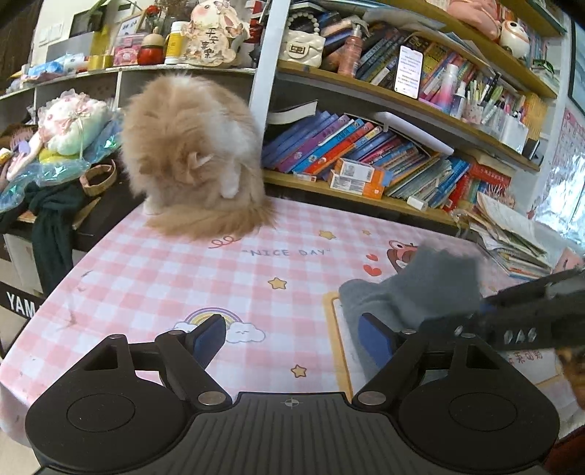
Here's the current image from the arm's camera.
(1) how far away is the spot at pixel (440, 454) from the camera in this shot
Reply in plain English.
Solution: From where the picture was taken, the spot at pixel (440, 454) is about 3.7cm away.
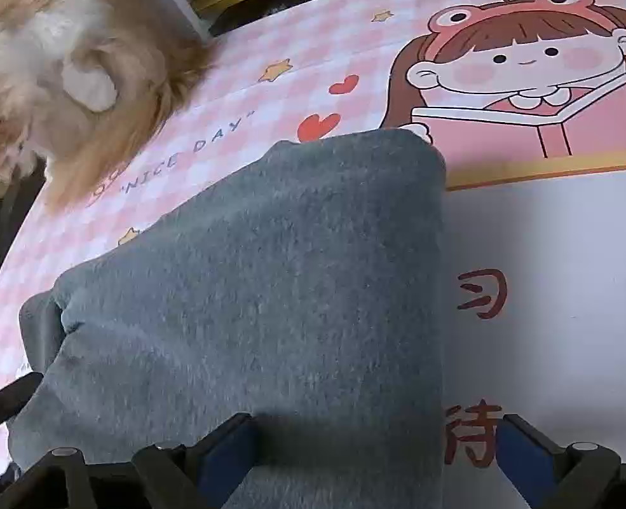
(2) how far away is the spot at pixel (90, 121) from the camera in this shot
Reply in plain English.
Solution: From where the picture was taken, the spot at pixel (90, 121) is about 47.2cm away.
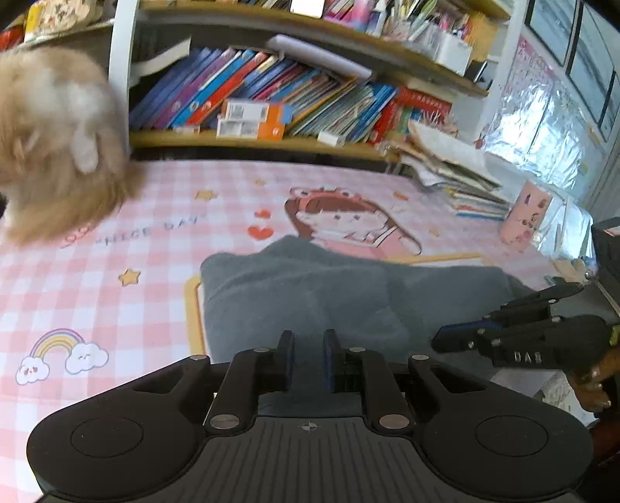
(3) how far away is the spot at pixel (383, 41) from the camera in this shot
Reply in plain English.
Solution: From where the picture was taken, the spot at pixel (383, 41) is about 47.5cm away.
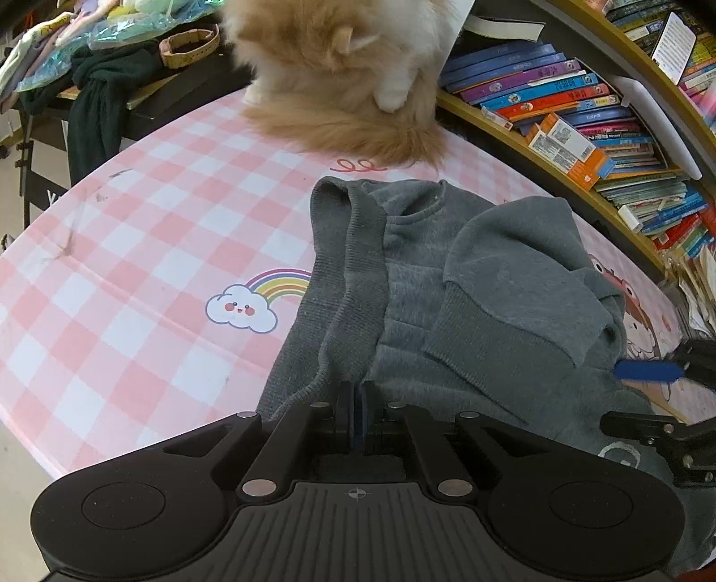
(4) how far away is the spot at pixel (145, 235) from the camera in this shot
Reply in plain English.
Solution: From where the picture was taken, the spot at pixel (145, 235) is about 18.6cm away.
